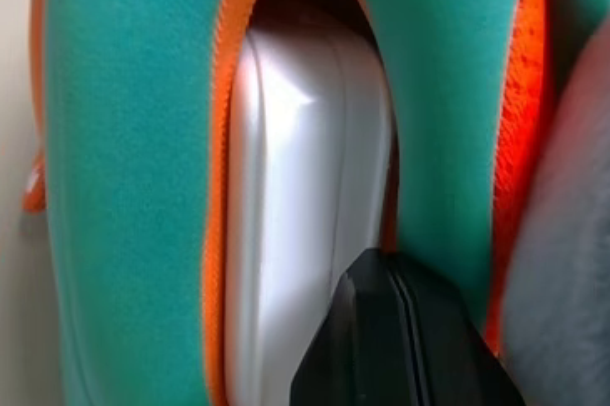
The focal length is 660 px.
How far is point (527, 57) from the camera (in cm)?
10.6
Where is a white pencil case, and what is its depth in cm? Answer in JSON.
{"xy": [301, 228], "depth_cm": 12.0}
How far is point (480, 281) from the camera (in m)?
0.117
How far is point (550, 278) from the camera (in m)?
0.096
